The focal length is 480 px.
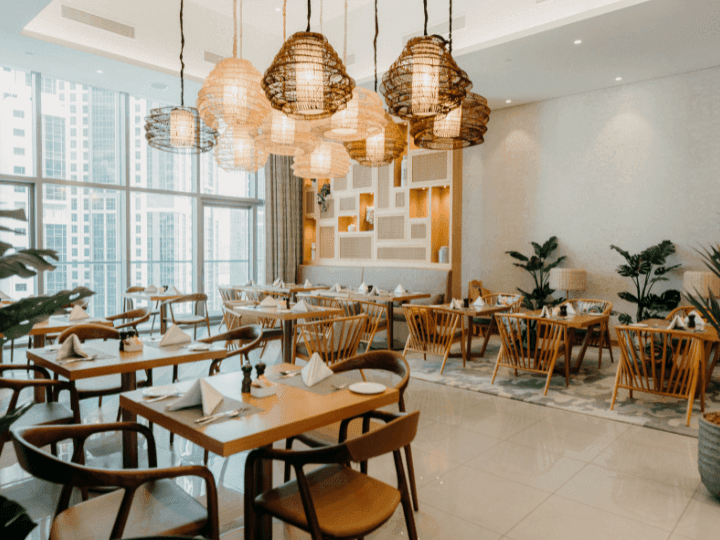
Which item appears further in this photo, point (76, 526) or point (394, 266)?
point (394, 266)

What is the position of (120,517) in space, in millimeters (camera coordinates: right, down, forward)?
(-723, 747, 1459)

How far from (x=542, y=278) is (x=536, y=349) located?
3297 mm

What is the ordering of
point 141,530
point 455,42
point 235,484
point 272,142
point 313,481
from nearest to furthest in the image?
point 141,530
point 313,481
point 235,484
point 272,142
point 455,42

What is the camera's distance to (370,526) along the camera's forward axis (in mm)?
1602

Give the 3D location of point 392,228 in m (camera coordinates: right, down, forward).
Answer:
(0.61, -0.77, 9.00)

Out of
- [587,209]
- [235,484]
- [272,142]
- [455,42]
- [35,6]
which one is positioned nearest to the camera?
[235,484]

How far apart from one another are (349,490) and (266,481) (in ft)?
1.58

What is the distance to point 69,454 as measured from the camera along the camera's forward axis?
10.8 feet

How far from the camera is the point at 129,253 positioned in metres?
8.23

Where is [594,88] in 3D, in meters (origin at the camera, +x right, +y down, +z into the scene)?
(3.58, -2.77, 7.37)

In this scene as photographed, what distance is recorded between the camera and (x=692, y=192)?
6633mm

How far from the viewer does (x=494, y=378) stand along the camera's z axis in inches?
204

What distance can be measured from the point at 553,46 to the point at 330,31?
3.46m

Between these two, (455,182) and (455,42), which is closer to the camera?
(455,42)

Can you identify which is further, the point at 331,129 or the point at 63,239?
the point at 63,239

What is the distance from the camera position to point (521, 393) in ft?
15.7

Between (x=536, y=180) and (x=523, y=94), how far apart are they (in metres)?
1.39

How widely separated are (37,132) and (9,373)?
3.92 meters

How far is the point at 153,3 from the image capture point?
6.65 meters

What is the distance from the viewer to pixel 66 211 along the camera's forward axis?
7.61 metres

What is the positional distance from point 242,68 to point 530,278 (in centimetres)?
627

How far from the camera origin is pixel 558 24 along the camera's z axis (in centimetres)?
533
